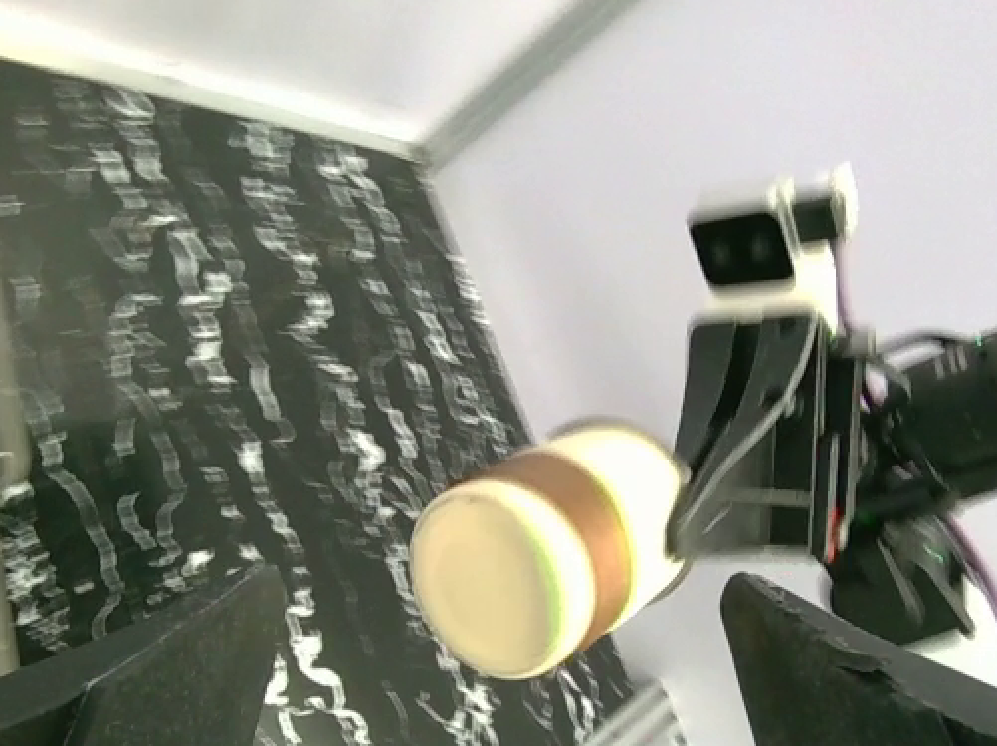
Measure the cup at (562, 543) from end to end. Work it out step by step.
Physical size ≈ 10.3 cm
Opposite edges: (428, 620), (688, 472)
Size in pixels = √((688 - 428)² + (620 - 472)²) = 299 px
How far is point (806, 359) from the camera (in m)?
0.311
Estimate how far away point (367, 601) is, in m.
0.662
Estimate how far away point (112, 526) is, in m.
0.523
